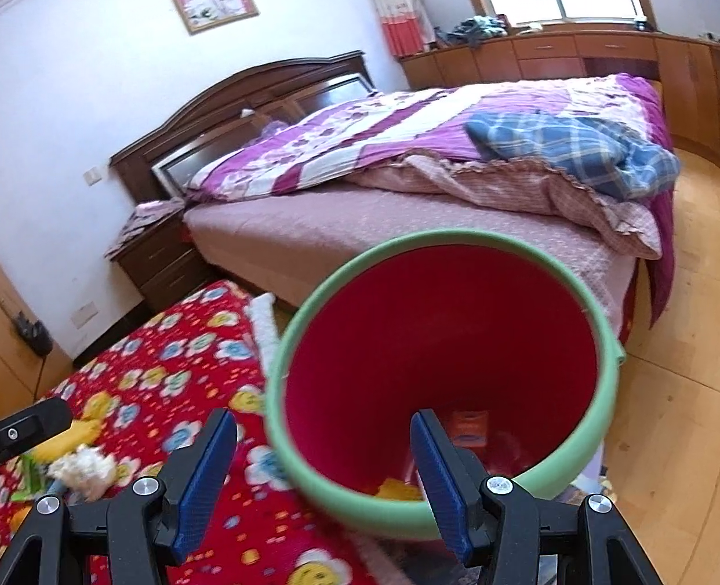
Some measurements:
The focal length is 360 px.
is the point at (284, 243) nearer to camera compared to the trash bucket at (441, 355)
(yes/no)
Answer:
no
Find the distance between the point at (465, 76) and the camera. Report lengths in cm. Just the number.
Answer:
254.4
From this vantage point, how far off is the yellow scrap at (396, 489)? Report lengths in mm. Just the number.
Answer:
343
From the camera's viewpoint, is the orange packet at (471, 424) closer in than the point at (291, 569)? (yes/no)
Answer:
no
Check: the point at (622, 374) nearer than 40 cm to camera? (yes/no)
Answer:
no
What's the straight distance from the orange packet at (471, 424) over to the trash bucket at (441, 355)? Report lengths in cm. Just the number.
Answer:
9.8
